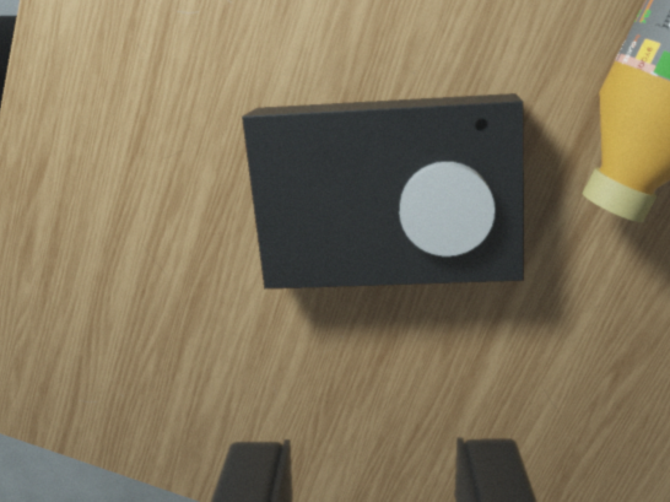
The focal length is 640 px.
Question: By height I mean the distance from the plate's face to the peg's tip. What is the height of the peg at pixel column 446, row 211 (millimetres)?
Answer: 8 millimetres

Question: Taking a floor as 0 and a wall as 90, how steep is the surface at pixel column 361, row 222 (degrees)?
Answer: 0 degrees

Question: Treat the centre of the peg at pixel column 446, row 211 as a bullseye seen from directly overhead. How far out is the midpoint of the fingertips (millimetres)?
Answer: 19 millimetres

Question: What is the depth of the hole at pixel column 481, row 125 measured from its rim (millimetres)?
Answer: 5 millimetres

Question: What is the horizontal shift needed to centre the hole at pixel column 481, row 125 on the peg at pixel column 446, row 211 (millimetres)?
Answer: 42 millimetres

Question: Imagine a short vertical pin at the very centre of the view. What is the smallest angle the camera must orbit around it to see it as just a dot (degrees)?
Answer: 23 degrees

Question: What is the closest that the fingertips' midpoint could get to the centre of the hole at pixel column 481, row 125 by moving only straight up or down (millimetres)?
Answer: 53 millimetres

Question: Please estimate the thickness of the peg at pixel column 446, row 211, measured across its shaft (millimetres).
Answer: 44 millimetres

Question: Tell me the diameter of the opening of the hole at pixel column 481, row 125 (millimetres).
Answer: 6 millimetres

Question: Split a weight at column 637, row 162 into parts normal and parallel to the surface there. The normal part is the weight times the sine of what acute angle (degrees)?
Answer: 56 degrees

